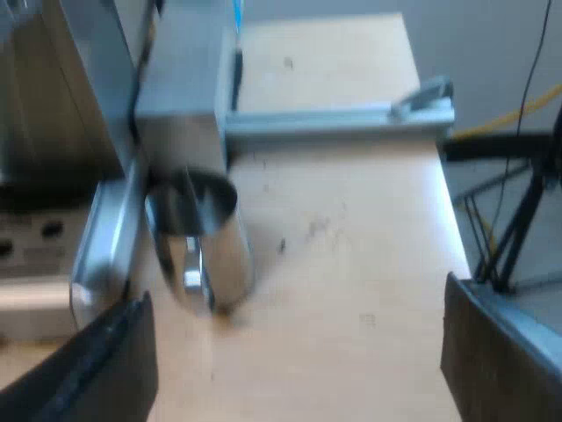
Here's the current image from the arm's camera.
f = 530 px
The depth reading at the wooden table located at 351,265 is 19 inches.
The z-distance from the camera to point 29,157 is 19 inches.
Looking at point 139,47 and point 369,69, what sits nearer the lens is point 139,47.
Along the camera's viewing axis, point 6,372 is 17 inches out.
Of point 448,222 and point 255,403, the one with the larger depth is point 448,222.
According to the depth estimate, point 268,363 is 17 inches from the camera.
